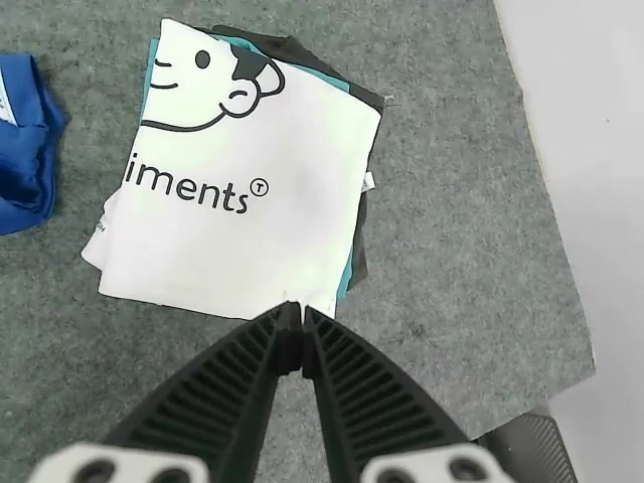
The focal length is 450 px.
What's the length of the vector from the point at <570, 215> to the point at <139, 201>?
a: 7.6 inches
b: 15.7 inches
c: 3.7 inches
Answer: b
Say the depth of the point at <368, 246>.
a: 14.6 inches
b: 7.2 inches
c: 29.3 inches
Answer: a
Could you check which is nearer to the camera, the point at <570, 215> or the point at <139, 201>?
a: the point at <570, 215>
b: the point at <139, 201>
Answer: b
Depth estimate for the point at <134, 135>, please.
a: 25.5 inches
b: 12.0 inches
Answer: b
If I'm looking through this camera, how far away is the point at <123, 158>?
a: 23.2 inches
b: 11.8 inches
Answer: b
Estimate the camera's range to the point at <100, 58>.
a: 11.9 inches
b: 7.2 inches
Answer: a
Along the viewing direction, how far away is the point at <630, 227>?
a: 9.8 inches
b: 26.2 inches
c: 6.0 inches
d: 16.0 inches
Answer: d
